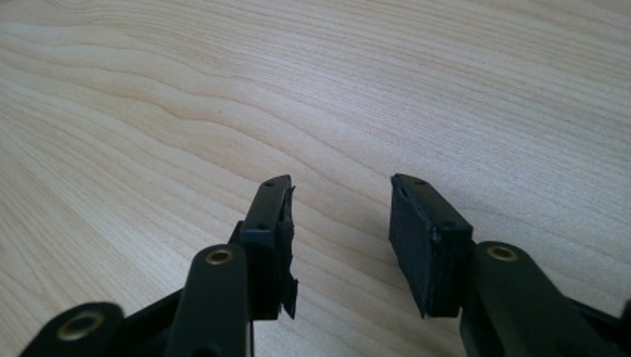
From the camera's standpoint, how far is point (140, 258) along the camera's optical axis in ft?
0.485

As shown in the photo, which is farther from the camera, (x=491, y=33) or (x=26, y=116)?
(x=26, y=116)

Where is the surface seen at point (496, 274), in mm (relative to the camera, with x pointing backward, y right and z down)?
(-63, 36, 19)

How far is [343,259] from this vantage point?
12.6 cm

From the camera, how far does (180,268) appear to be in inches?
5.56

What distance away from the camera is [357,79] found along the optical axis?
0.489ft

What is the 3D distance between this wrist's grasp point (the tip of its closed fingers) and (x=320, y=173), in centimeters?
3.0

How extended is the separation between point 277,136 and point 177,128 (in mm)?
56

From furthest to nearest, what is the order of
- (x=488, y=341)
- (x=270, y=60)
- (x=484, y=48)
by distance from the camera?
(x=270, y=60)
(x=484, y=48)
(x=488, y=341)

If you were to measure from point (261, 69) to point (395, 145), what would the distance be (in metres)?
0.079

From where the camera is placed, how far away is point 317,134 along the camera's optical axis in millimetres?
145

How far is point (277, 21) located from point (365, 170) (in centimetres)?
9.7

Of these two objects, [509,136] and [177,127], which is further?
[177,127]

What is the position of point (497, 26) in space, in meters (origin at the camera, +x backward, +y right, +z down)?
(-0.140, 0.080, -0.067)

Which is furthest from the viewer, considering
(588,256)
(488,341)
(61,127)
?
(61,127)

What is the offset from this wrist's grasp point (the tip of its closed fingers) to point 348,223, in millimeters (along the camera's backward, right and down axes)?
(-18, 5, 10)

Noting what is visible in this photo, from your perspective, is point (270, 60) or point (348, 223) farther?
point (270, 60)

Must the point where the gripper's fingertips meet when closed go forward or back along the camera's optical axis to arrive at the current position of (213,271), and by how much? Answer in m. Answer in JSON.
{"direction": "back", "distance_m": 0.047}

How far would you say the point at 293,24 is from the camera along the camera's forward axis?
0.551ft

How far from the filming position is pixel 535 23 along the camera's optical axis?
0.136 metres

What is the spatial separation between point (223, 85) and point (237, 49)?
22 mm

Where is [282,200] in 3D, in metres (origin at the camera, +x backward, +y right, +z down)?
(-0.086, -0.009, 0.005)

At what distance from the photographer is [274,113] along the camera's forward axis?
0.154 metres

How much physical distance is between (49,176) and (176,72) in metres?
0.090

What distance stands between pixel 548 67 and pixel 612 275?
8.0cm

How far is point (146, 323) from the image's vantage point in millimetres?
62

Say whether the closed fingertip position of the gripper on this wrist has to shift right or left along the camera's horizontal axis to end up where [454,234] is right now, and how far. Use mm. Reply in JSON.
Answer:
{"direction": "right", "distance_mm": 21}
